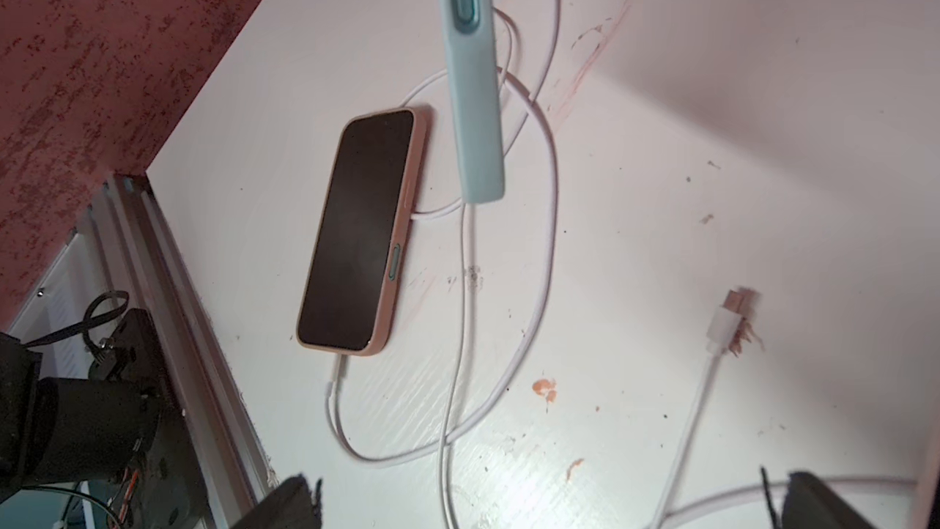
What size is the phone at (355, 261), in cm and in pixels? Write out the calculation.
Real size: about 14.8 cm
Edge pixels: (338, 352), (385, 112)
Size in the image = sqrt((385 - 338)^2 + (352 - 112)^2) = 245 px
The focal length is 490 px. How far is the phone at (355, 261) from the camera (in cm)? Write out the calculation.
Depth = focal length * real size / size in the image = 490 * 14.8 / 245 = 29.6 cm
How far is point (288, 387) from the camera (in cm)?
31.9
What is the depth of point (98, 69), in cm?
49.7
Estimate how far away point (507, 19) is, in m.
0.324
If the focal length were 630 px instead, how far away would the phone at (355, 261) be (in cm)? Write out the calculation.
Depth = focal length * real size / size in the image = 630 * 14.8 / 245 = 38.1 cm
